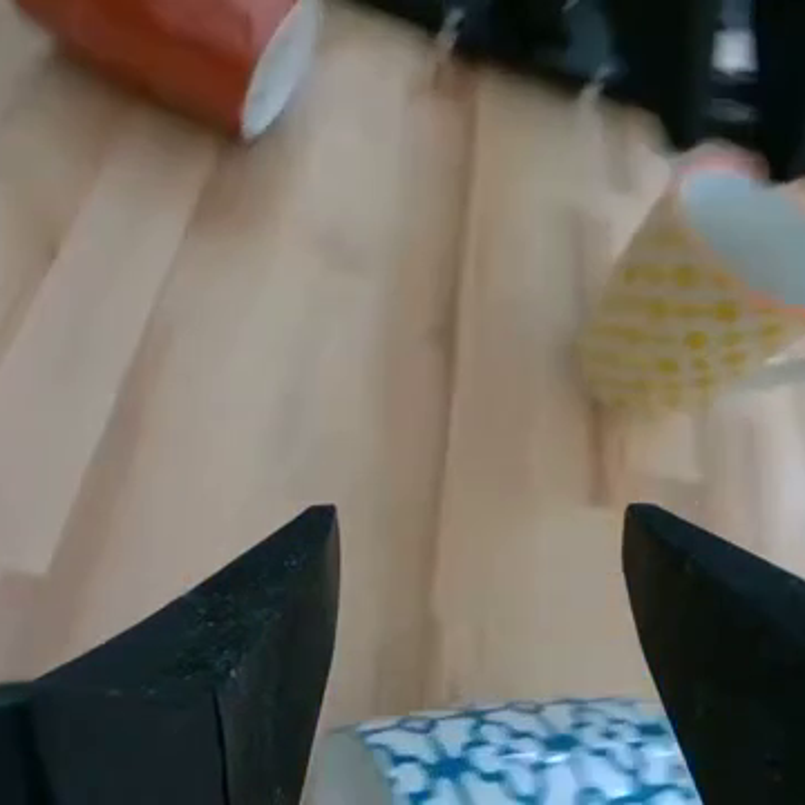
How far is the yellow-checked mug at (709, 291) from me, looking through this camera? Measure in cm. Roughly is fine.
About 28 centimeters
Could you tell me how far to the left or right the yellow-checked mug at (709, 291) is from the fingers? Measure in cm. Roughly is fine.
10 centimeters to the right
